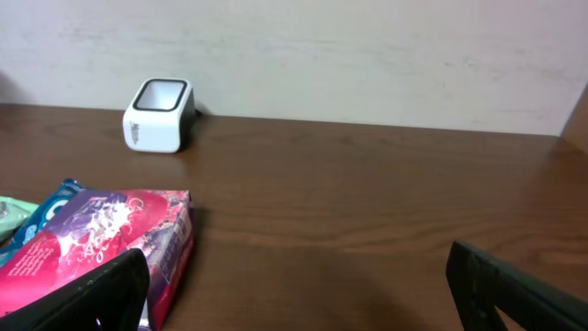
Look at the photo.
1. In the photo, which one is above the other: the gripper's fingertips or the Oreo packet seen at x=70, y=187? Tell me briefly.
In the photo, the Oreo packet seen at x=70, y=187 is above the gripper's fingertips.
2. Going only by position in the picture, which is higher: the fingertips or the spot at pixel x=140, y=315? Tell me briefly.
The fingertips are higher in the picture.
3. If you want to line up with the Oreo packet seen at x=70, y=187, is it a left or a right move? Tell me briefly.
From what I can see, left.
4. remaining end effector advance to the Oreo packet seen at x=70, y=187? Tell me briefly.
The Oreo packet seen at x=70, y=187: 222 millimetres.
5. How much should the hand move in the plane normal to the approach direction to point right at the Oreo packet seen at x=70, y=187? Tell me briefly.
Move 254 millimetres to the left and 93 millimetres down.
